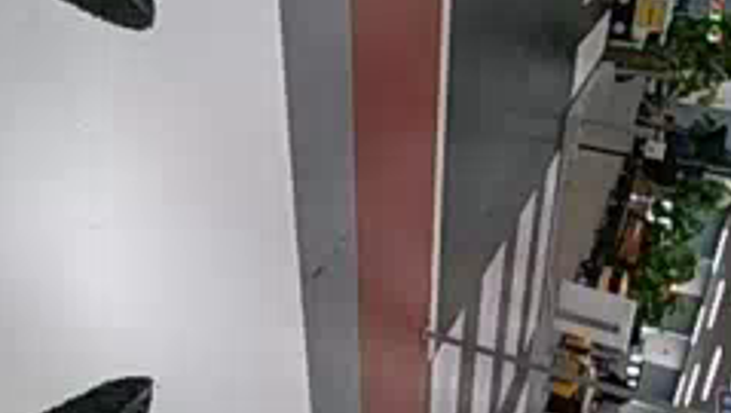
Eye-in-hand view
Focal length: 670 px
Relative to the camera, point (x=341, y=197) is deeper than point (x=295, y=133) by 0.38 m.
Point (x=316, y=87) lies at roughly 2.09 m from the camera.
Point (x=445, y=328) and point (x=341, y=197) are 1.94 m apart.
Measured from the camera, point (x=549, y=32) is 5.05 m away.
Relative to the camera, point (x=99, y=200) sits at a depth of 0.36 m.
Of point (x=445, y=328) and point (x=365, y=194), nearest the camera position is point (x=365, y=194).
